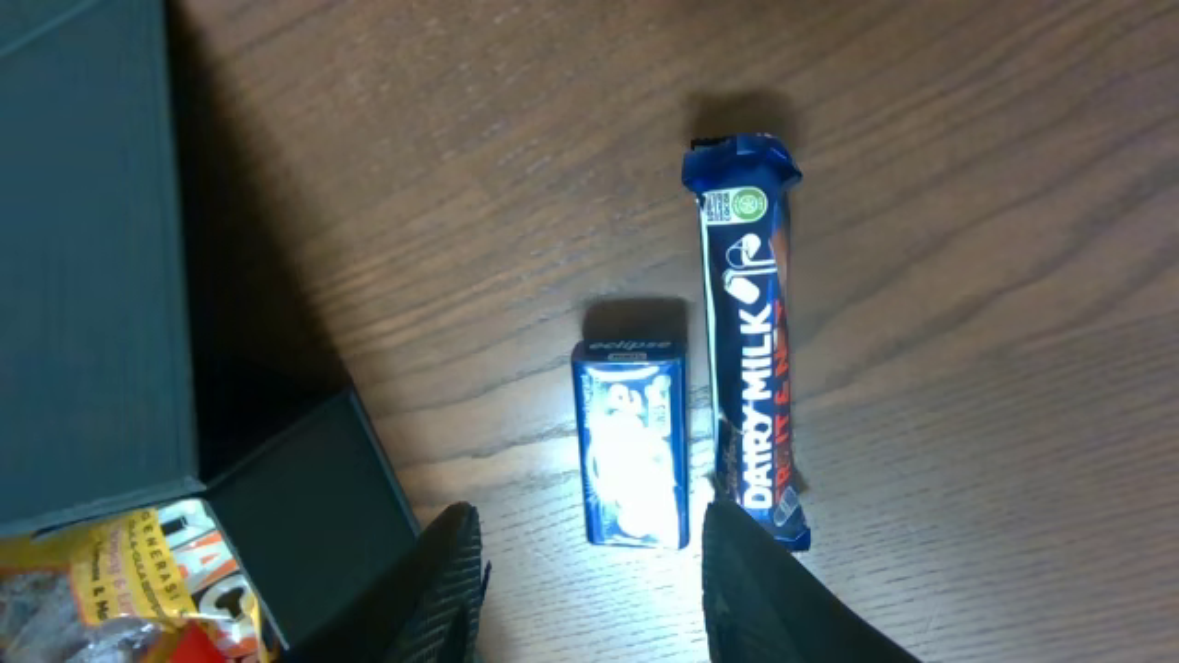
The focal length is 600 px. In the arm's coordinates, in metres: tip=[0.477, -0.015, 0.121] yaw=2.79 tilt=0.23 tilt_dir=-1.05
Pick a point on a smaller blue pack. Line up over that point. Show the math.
Smaller blue pack: at (629, 371)
Going straight down, the gripper lands at: (647, 326)
Error right in the picture ≈ -0.004 m
Error up in the picture ≈ -0.010 m
Picture right, in the arm's axes = (cos(yaw), sin(yaw)) = (cos(2.79), sin(2.79)) = (-0.939, 0.344)
Picture up, in the arm's axes = (-sin(yaw), cos(yaw)) = (-0.344, -0.939)
Move = error right × picture right + error up × picture up = -0.004 × (-0.939, 0.344) + (-0.010) × (-0.344, -0.939) = (0.007, 0.008) m
New position = tip + move = (0.477, -0.015) + (0.007, 0.008) = (0.484, -0.007) m
Distance to move = √(0.007² + 0.008²) = 0.011 m
Lined up before moving (within 0.02 m)? 0.011 < 0.02, so yes
